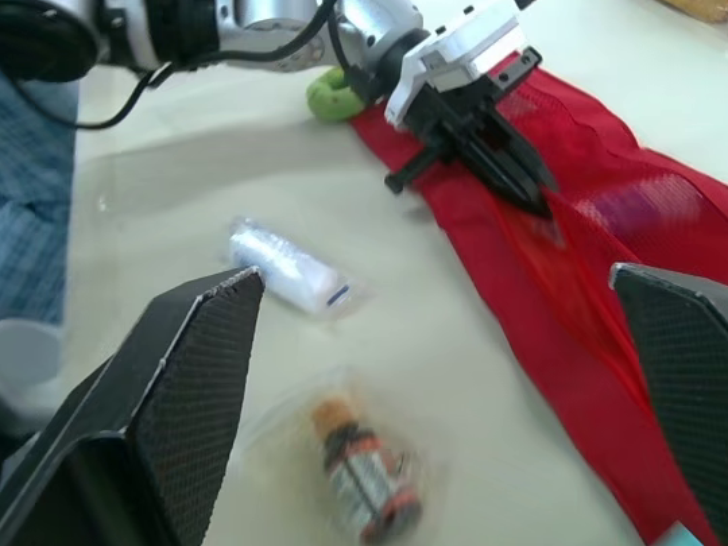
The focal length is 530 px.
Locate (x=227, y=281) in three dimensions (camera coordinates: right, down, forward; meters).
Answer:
(-0.022, 0.001, 0.087)

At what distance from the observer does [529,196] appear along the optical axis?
31.0 cm

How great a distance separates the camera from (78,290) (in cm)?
31.5

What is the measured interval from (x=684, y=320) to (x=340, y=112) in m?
0.361

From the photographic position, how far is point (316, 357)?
27.5 cm

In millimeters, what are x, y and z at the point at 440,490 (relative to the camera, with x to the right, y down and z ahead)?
(33, 93, 228)

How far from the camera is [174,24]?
31.6cm

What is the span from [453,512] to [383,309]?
0.112m

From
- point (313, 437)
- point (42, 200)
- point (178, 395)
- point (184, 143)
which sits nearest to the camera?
point (178, 395)

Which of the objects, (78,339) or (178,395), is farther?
(78,339)

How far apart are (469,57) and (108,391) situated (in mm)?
259

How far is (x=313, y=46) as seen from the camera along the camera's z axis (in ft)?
1.103

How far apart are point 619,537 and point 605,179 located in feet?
0.706

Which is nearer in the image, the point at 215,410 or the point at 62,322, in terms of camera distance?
the point at 215,410

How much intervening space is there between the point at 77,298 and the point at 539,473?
0.876 feet

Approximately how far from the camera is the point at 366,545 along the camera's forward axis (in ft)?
0.700

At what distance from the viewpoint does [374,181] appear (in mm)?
368

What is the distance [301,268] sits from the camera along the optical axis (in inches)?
11.62

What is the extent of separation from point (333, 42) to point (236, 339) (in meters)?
0.285

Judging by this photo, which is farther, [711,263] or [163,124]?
[163,124]

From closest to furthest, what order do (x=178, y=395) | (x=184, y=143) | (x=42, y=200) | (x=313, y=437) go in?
(x=178, y=395) < (x=313, y=437) < (x=184, y=143) < (x=42, y=200)

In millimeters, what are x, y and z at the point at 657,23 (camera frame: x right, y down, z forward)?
(305, -260, 526)

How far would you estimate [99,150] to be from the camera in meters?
0.401
